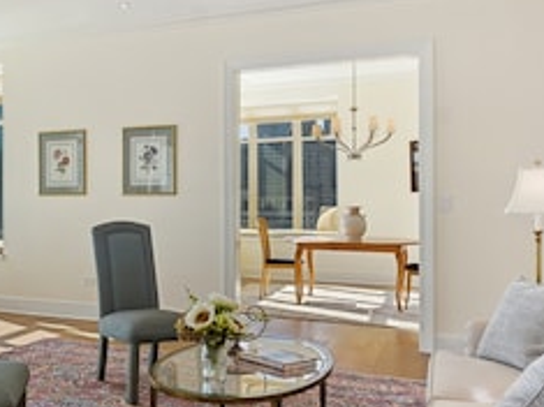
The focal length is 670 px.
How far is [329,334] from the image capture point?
626cm

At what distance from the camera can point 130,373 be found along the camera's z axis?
3.86 meters

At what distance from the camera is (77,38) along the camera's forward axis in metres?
6.30

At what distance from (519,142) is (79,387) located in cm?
361

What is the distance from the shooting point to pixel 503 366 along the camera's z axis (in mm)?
3492

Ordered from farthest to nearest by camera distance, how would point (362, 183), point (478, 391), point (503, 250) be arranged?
1. point (362, 183)
2. point (503, 250)
3. point (478, 391)

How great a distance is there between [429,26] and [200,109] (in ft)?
6.31

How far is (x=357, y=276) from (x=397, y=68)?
2780 millimetres

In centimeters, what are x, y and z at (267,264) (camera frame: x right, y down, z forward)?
(-13, 76, 871)

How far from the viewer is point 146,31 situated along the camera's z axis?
6171mm

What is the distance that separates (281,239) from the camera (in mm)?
9654

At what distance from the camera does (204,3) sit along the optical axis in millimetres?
5629

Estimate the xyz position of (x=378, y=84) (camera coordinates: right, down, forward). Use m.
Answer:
(1.29, -1.58, 9.52)

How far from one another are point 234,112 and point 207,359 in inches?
128

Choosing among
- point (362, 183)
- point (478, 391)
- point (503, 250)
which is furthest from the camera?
point (362, 183)

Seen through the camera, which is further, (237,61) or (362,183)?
(362,183)

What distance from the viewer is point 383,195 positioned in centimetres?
962

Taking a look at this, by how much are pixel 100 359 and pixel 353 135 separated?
5.91 m

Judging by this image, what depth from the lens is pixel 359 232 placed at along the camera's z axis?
7.49 metres

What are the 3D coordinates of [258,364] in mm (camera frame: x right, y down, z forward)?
(-90, 748, 3238)

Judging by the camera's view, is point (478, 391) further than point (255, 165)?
No

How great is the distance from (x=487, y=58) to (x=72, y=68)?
3565 mm
